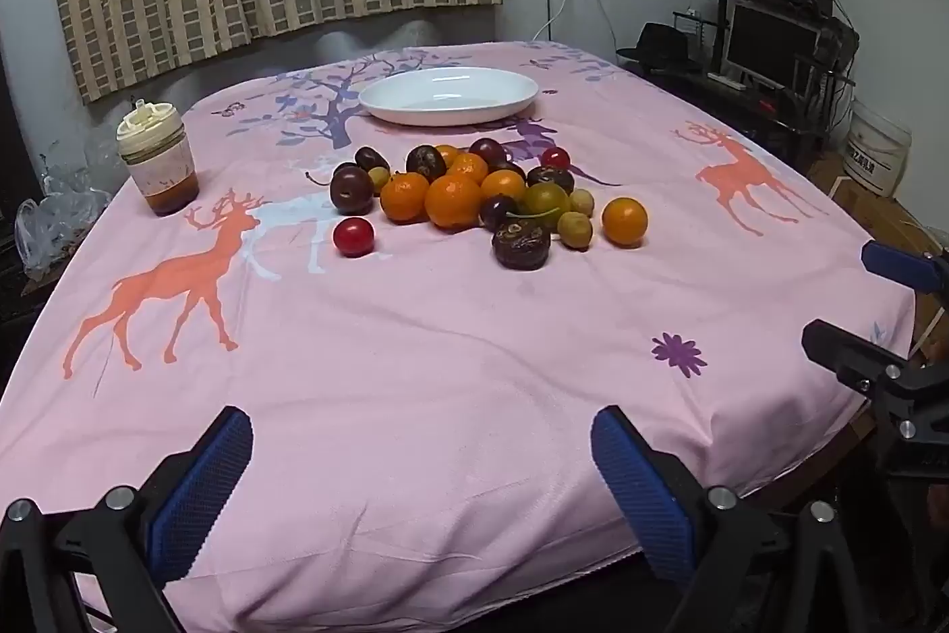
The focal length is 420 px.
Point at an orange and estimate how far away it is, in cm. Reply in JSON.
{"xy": [454, 197], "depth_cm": 30.7}
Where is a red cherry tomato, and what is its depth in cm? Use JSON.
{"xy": [353, 237], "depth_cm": 30.8}
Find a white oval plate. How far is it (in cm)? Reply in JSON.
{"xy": [432, 96], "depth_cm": 59.1}
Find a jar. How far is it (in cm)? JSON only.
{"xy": [150, 136], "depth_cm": 35.4}
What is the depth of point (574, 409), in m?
0.184
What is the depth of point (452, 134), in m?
0.475
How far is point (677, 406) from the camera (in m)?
0.176
